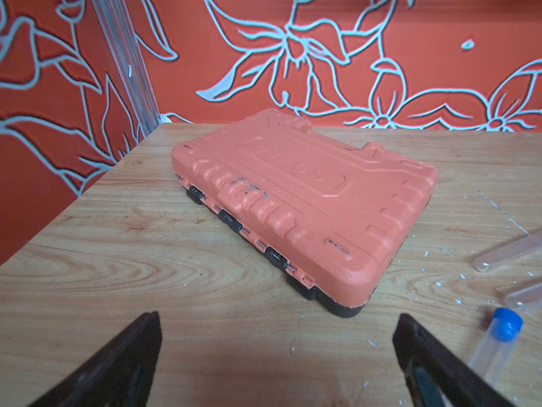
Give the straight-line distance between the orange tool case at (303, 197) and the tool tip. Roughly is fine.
The orange tool case at (303, 197) sits 5 inches from the gripper's fingertips.
